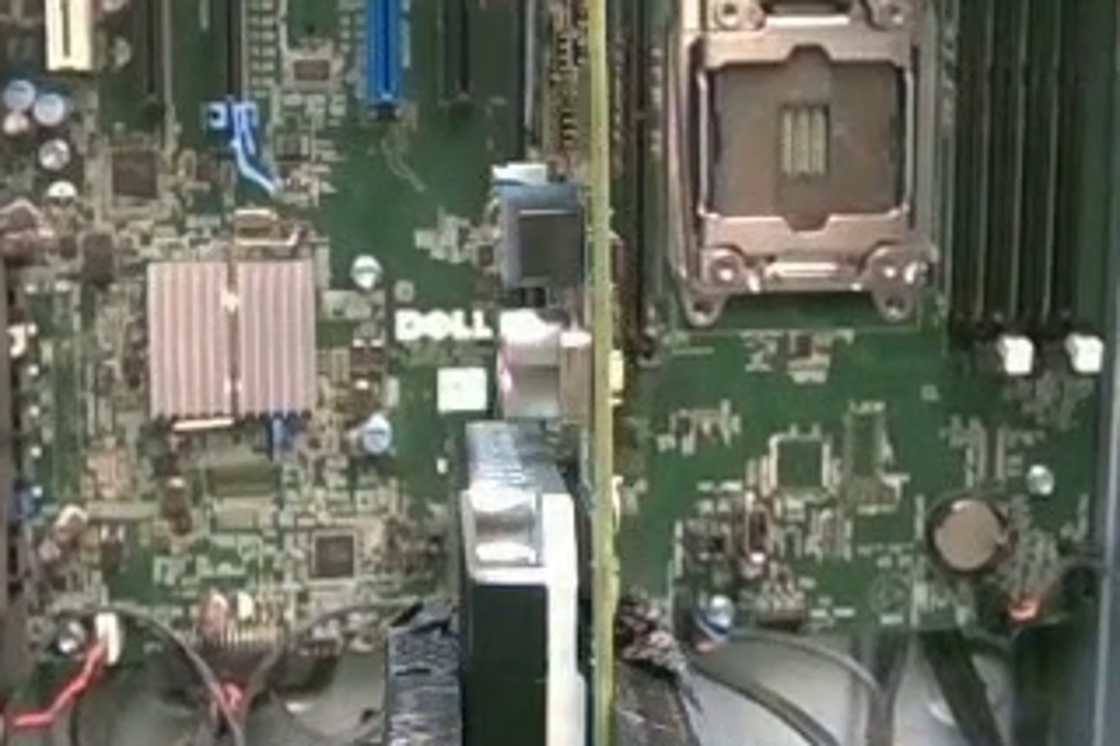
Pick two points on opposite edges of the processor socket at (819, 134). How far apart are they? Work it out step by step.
True span ≈ 7.6 cm
Edges: (670, 134), (932, 134)
Span in the image = 932 − 670 = 262 px
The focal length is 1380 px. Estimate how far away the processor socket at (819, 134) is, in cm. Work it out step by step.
Distance = focal length × true span / span in the image = 1380 × 7.6 / 262 = 40.0 cm
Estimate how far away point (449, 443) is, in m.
0.38
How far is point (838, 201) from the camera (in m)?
0.38
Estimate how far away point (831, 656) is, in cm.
40.4
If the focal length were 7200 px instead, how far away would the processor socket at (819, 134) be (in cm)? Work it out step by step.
Distance = focal length × true span / span in the image = 7200 × 7.6 / 262 = 208.9 cm
